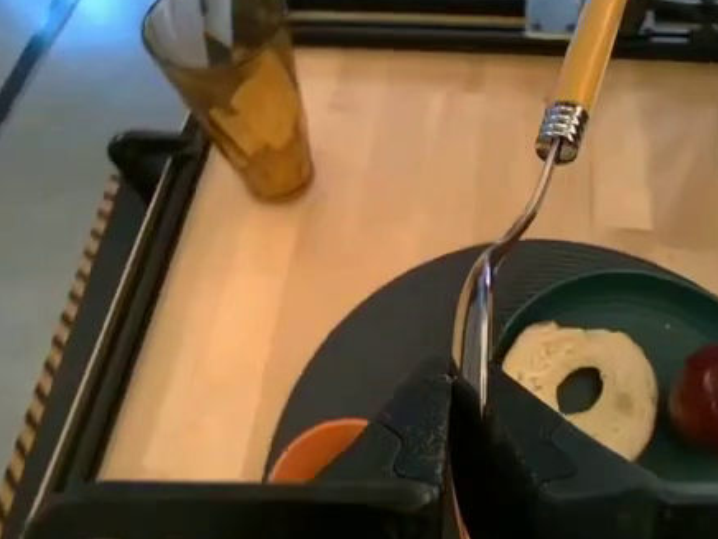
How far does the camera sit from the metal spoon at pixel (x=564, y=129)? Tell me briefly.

Estimated at 0.115m.

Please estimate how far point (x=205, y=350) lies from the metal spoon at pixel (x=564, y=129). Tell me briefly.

roughly 0.347m

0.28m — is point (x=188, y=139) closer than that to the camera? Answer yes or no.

no

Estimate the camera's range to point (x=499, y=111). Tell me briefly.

0.481m, roughly.

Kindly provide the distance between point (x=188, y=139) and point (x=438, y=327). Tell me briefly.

I get 0.270m.

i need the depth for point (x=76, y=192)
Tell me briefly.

1.680m, roughly.

